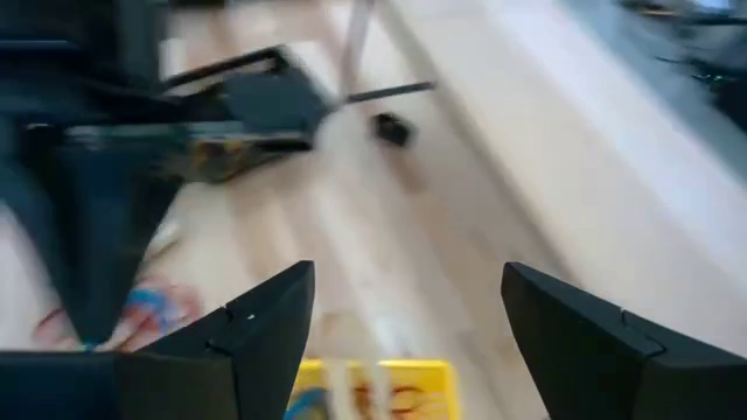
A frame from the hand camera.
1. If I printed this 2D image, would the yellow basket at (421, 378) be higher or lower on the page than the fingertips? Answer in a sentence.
In the 2D image, the yellow basket at (421, 378) appears lower than the fingertips.
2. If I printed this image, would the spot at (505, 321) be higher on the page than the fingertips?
No.
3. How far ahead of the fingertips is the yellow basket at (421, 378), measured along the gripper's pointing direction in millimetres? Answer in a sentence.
The fingertips would draw level with the yellow basket at (421, 378) after a forward move of 122 millimeters.
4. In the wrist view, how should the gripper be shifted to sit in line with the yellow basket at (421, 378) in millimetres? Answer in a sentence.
To face the yellow basket at (421, 378) head-on, the hand should translate 25 millimeters right and 158 millimeters down.
